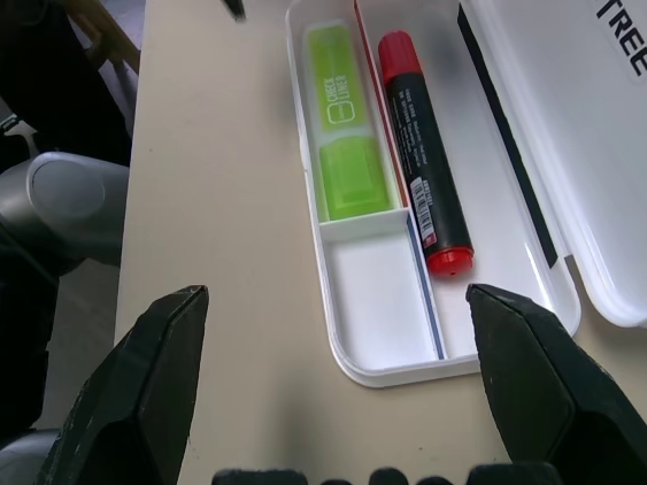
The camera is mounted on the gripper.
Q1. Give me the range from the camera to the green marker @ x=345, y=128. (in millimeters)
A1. The green marker @ x=345, y=128 is at a depth of 194 millimetres.

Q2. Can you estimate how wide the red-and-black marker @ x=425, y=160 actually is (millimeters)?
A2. A grasp on the red-and-black marker @ x=425, y=160 requires a jaw opening of about 17 millimetres.

